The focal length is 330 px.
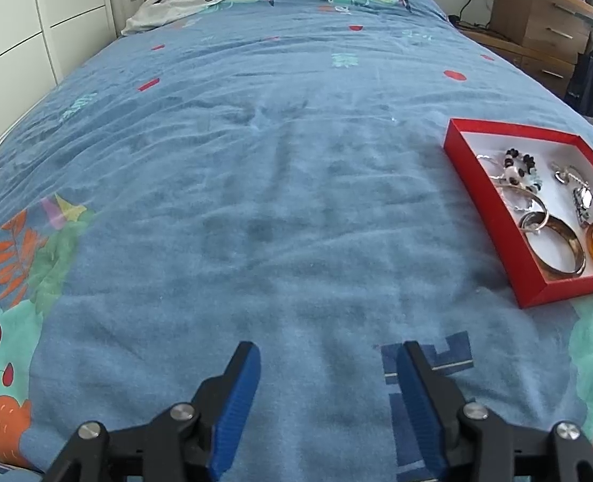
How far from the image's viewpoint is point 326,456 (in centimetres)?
15.2

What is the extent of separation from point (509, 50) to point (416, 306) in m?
1.787

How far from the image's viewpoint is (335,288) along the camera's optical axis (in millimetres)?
216

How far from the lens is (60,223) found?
28.6 cm

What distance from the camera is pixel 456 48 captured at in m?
0.676

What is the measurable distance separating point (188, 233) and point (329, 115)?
217 millimetres

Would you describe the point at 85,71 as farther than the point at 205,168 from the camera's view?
Yes

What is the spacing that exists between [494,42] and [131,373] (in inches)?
73.80

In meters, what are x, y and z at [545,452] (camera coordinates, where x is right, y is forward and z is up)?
(0.061, 0.051, -0.053)

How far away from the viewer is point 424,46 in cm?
64.6

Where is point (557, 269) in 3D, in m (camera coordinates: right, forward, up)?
(0.220, 0.213, -0.020)

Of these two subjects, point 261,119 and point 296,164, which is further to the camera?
point 261,119

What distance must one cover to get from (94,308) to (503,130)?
43.7 cm

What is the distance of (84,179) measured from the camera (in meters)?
0.327

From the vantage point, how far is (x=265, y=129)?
354mm

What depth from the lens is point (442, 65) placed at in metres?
0.539

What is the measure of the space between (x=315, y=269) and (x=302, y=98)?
0.269 metres

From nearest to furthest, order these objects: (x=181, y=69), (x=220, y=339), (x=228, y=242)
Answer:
(x=220, y=339), (x=228, y=242), (x=181, y=69)

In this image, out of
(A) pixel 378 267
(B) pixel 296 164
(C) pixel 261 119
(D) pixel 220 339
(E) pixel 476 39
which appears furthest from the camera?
(E) pixel 476 39

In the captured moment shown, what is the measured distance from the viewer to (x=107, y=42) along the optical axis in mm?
1475

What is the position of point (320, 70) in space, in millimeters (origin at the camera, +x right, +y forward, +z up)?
(34, 481, 277)

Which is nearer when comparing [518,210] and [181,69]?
[518,210]

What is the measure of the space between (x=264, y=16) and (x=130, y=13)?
1282mm
